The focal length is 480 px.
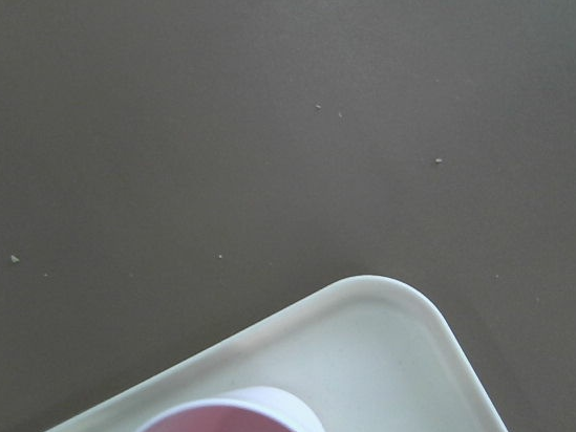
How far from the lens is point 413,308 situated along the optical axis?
8.31 inches

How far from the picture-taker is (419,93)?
23.3cm

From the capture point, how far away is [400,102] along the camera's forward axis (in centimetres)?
23.4

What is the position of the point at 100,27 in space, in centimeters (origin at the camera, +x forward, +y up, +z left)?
(25.9, 10.2, 10.1)

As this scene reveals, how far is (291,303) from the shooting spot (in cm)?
22.4

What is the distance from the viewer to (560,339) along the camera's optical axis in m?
0.209

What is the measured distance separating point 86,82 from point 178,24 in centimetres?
5.8

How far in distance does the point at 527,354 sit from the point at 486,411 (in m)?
0.030

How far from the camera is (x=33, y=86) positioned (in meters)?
0.257

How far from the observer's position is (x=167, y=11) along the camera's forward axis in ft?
0.839

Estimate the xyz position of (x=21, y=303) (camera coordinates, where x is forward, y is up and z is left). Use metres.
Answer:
(0.238, -0.044, 0.133)

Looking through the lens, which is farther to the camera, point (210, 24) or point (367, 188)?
point (210, 24)

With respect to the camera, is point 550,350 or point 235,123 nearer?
point 550,350

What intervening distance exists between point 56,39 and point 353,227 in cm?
19.0

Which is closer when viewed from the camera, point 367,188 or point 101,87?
point 367,188

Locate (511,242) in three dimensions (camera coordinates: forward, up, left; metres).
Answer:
(0.218, -0.012, -0.099)

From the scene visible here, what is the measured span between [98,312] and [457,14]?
0.746 feet

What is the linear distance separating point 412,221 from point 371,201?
2.1 cm

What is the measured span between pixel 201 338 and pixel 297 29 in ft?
0.522

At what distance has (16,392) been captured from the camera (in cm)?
23.1

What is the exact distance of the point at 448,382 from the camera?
20.9 centimetres
